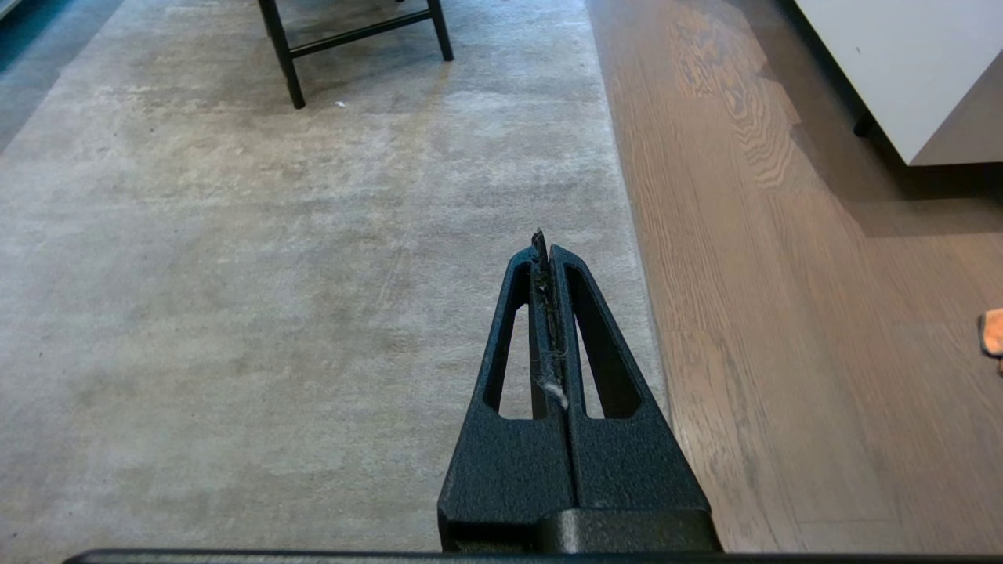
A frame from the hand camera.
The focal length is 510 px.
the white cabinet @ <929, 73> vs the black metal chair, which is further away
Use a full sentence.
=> From the camera's viewpoint, the farther of the white cabinet @ <929, 73> and the black metal chair is the black metal chair.
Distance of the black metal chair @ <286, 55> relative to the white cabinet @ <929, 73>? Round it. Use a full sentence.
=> The real-world distance between the white cabinet @ <929, 73> and the black metal chair @ <286, 55> is approximately 49 in.
